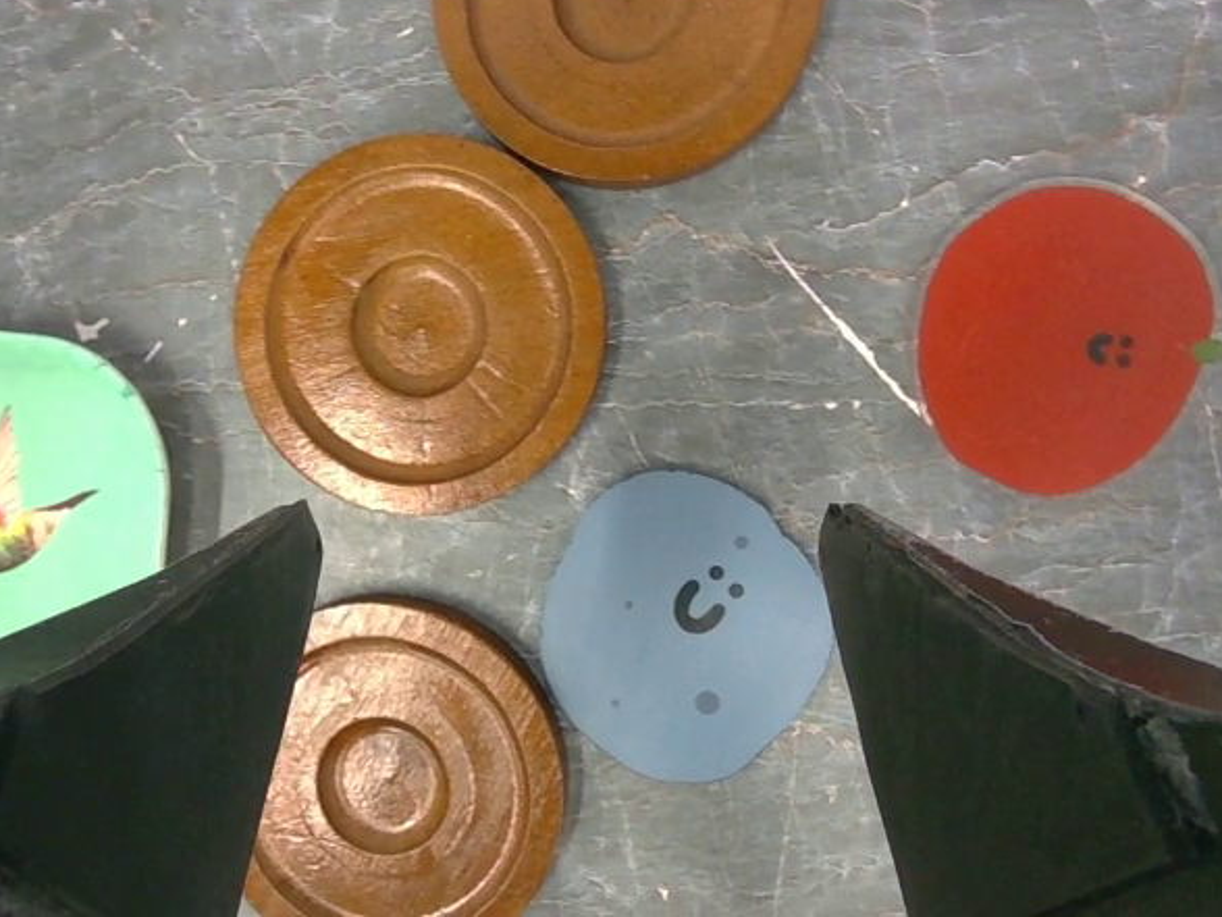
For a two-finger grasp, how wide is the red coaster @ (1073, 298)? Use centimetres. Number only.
7.6

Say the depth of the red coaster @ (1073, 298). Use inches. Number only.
9.8

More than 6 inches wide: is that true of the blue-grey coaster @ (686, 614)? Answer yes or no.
no

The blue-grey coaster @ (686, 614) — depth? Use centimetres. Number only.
25.9

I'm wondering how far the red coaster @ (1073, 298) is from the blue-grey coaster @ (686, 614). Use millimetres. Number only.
139

